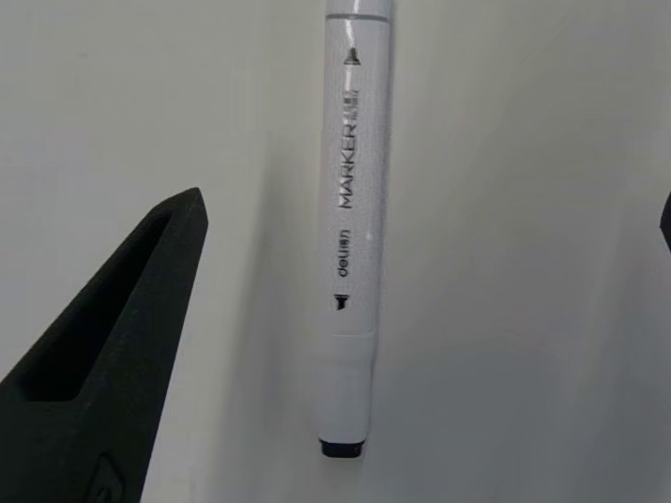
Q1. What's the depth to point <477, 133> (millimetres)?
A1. ~161 mm

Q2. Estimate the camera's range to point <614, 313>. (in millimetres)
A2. ~164 mm

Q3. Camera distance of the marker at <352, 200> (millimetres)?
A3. ~154 mm

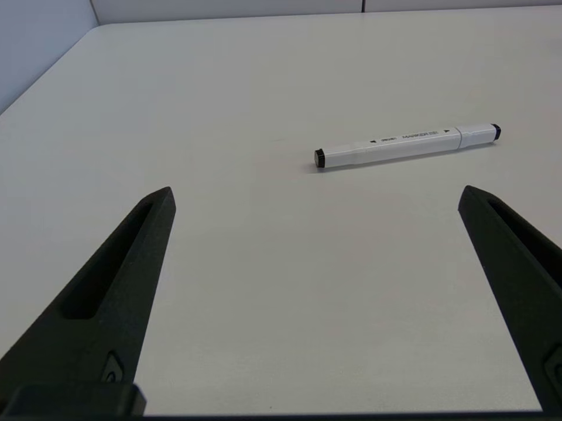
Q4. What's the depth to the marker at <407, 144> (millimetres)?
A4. ~289 mm

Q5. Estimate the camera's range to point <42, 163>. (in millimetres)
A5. ~326 mm

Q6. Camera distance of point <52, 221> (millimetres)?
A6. ~270 mm

